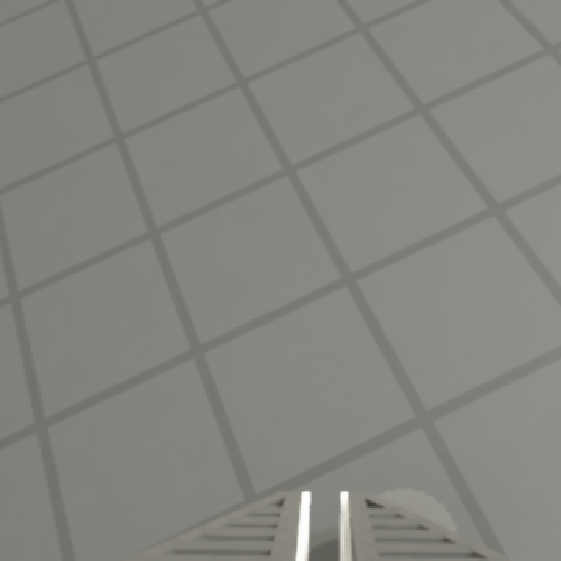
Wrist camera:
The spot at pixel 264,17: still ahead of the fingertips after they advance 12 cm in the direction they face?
Yes.
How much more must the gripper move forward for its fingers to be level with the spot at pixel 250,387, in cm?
7.1
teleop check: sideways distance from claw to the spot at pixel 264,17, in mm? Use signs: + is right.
-26
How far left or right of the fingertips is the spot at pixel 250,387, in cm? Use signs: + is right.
-2.2
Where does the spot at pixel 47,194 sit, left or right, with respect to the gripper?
left
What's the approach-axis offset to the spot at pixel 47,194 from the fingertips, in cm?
13.4
